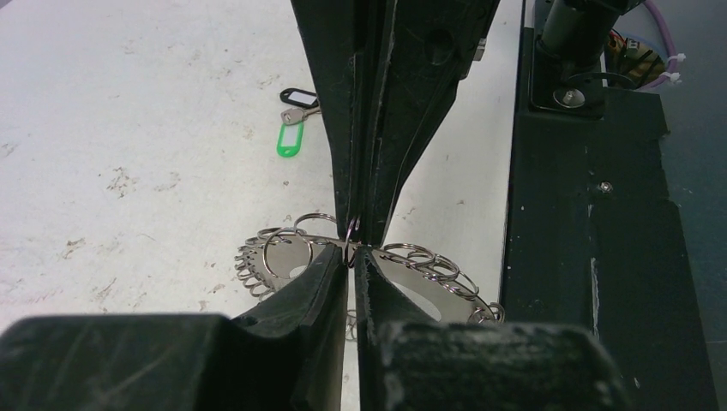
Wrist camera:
Find the depth of the surface at [74, 238]. Report lengths in inches. Tell me briefly.

Close to 12.5 inches.

What depth would a depth sensor at the camera report for the surface at [208, 57] in inches? Tell me briefly.

The depth is 17.3 inches.

farther from camera: the surface at [145, 336] than the surface at [204, 116]? Answer yes or no.

no

Give the depth of the surface at [706, 232] relative to the camera. Report lengths in inches. Tell me briefly.

About 11.5 inches from the camera.

How far do you reckon the surface at [706, 232] is from the surface at [208, 57] in inches? Tell me briefly.

It's about 20.5 inches.

